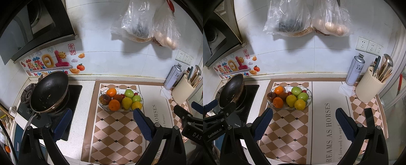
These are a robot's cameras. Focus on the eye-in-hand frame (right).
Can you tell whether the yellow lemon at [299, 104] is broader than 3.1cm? yes
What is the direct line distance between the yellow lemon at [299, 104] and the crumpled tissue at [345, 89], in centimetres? 32.7cm
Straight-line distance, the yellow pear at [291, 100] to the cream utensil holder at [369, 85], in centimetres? 44.7cm
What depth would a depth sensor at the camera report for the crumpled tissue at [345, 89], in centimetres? 47.8cm
